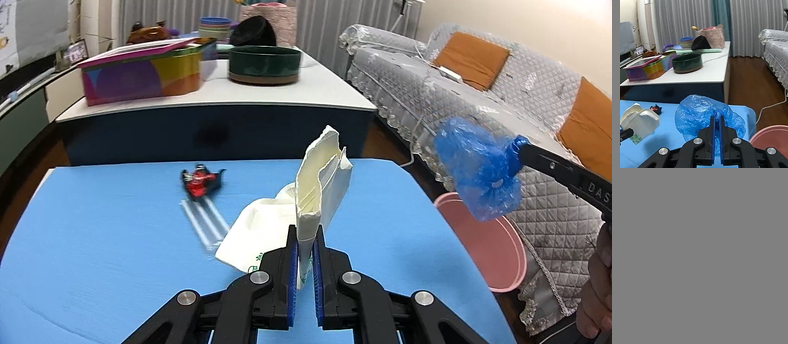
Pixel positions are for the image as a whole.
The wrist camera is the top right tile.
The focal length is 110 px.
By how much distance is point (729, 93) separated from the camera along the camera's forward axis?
1041 millimetres

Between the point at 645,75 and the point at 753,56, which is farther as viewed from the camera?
the point at 753,56

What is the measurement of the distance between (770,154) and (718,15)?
2176 millimetres

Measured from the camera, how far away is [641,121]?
205 mm

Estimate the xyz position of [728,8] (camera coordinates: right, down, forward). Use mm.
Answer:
(401, -1430, 1692)

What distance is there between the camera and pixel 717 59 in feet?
2.021

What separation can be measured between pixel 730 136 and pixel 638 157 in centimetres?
32.4

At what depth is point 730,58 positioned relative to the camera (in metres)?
2.100

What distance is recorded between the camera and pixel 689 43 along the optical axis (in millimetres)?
883

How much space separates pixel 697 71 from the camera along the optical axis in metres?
0.472

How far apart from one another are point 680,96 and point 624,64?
4.772ft

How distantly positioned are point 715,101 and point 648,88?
1.331 ft

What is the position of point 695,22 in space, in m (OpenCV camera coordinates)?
(-0.197, -1.221, 1.960)

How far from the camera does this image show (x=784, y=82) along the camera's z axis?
0.814 meters

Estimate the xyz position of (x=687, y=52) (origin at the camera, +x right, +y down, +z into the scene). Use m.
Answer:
(-0.130, -0.239, 0.822)

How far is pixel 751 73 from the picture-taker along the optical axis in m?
1.383

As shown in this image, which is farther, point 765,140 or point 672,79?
point 672,79

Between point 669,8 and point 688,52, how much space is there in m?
1.854

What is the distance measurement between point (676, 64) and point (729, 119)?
0.391 metres

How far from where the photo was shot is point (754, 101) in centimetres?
87.4

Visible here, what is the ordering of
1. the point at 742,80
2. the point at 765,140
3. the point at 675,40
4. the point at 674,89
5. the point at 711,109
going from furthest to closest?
the point at 675,40, the point at 742,80, the point at 674,89, the point at 765,140, the point at 711,109

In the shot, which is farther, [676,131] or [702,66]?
[702,66]

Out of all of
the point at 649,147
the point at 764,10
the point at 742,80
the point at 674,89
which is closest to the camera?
the point at 649,147
